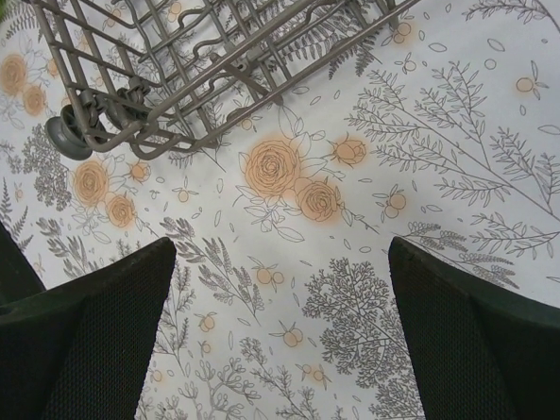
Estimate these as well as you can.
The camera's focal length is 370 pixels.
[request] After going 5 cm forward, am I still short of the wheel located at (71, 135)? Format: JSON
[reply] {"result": true}
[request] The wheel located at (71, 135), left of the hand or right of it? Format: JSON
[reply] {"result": "left"}
